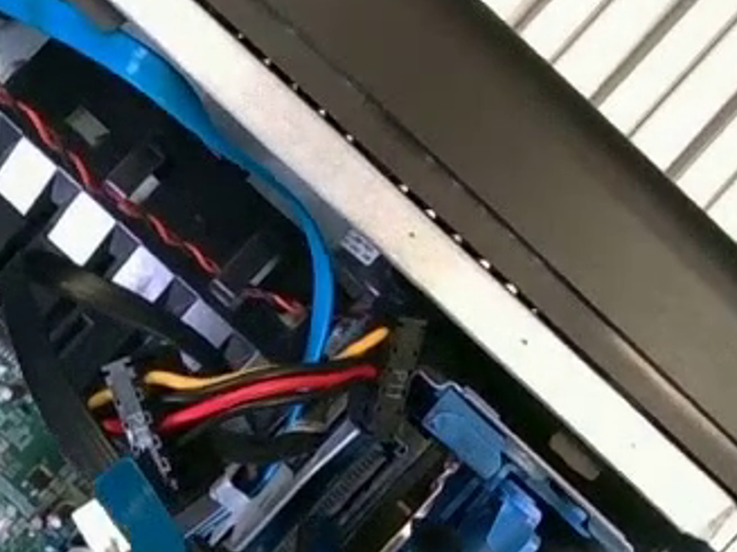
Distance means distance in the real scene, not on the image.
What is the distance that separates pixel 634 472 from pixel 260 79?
0.322 feet

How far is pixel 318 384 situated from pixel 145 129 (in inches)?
4.21

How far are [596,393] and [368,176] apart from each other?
2.24 inches

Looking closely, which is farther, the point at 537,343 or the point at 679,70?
the point at 679,70

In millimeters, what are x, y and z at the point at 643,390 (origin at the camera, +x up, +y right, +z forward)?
(-21, 50, 164)

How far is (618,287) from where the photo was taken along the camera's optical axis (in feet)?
0.533

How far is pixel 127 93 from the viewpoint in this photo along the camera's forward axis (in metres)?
0.221

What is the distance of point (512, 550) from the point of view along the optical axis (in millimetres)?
189

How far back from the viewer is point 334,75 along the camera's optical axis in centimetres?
15.9

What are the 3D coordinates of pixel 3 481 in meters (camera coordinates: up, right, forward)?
(-0.072, -0.128, 0.301)

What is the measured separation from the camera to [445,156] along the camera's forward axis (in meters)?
0.160

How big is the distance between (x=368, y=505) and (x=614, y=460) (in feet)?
0.160

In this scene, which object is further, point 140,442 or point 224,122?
point 224,122

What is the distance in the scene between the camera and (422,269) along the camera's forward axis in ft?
0.527

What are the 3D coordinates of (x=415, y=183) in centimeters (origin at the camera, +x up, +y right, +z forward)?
(1.6, 0.8, 16.1)

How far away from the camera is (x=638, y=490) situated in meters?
0.165

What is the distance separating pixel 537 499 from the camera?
20.3 centimetres

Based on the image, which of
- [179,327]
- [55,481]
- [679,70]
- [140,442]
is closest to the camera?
[140,442]

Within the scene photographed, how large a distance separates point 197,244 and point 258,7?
76 mm

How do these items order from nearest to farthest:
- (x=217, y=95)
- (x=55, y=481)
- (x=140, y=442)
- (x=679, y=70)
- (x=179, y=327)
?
1. (x=140, y=442)
2. (x=217, y=95)
3. (x=179, y=327)
4. (x=55, y=481)
5. (x=679, y=70)

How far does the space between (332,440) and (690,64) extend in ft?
0.745

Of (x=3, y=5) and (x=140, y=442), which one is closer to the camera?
(x=140, y=442)

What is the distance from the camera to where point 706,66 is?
1.118ft
